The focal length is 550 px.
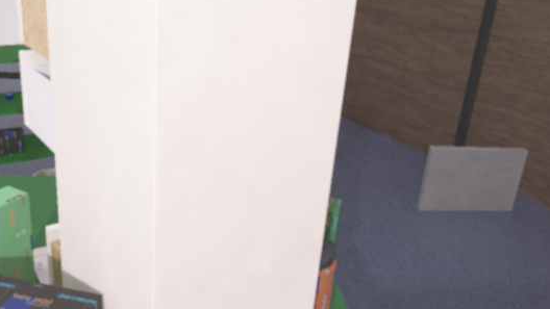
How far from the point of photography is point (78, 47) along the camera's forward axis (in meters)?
0.536

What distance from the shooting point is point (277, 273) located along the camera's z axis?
2.041ft

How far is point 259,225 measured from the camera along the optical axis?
0.575 meters

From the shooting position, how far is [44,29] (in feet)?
2.172

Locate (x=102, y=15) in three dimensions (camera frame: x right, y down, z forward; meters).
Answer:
(-0.152, -0.124, 0.479)

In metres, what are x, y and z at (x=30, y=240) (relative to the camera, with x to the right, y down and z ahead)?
(-0.347, 0.122, 0.775)

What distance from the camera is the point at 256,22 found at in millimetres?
478

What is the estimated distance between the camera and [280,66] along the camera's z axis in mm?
515

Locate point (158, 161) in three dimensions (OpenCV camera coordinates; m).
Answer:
(-0.099, 0.006, 0.464)

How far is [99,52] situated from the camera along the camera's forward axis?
49.9 centimetres

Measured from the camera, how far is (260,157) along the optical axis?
1.774 ft

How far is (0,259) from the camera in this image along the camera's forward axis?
28.90 inches
